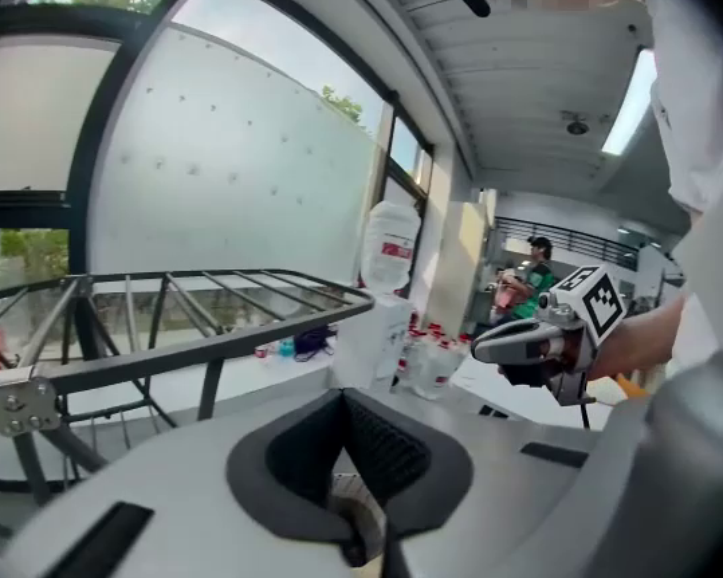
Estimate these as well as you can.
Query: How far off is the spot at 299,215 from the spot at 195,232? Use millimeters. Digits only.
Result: 588
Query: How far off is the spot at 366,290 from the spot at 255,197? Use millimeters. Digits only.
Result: 750
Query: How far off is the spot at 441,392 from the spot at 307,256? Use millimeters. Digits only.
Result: 1523
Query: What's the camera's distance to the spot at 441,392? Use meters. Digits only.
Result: 1.568
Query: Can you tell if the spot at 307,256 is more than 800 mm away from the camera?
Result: yes
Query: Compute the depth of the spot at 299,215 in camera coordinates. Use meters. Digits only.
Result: 1.131
